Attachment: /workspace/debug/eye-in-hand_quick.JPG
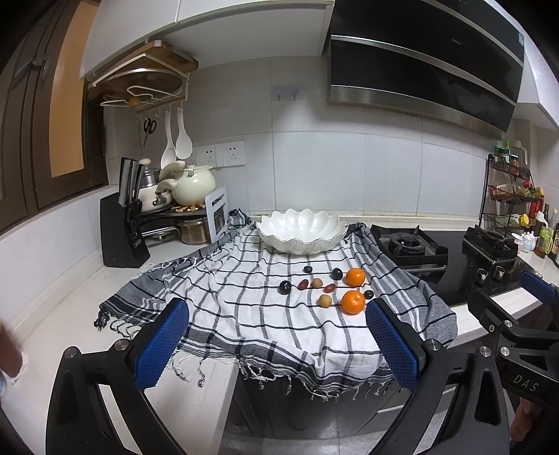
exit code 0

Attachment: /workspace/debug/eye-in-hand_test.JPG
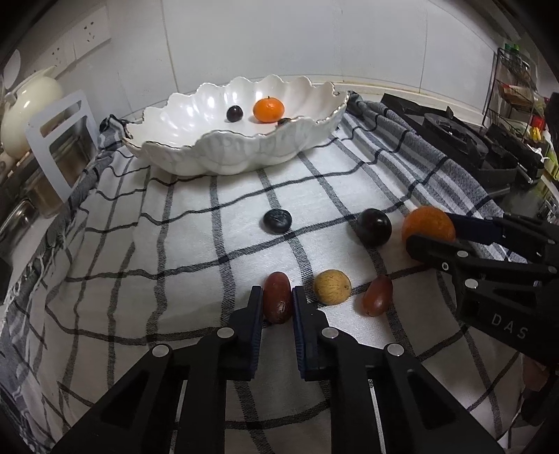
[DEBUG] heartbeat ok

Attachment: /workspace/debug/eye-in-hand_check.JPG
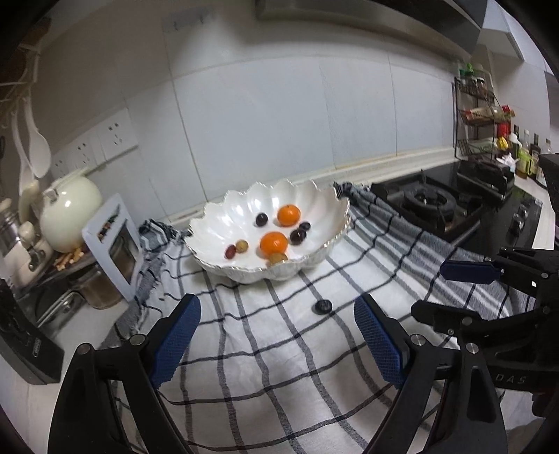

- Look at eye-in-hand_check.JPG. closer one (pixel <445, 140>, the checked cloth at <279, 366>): The checked cloth at <279, 366>.
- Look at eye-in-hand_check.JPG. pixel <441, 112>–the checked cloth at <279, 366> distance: 98.4 centimeters.
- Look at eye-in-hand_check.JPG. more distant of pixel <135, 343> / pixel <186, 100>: Pixel <186, 100>.
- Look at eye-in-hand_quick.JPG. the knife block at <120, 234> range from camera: 51.0 centimeters.
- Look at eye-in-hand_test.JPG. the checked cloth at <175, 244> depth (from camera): 16.4 centimeters.
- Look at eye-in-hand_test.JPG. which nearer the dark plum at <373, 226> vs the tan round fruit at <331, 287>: The tan round fruit.
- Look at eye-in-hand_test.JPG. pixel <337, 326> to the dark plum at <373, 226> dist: 7.4 centimeters.
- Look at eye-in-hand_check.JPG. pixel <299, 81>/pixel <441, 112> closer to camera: Pixel <299, 81>.
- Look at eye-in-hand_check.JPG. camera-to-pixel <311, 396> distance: 17.3 centimeters.
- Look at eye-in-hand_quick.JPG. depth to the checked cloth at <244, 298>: 44.4 centimeters.
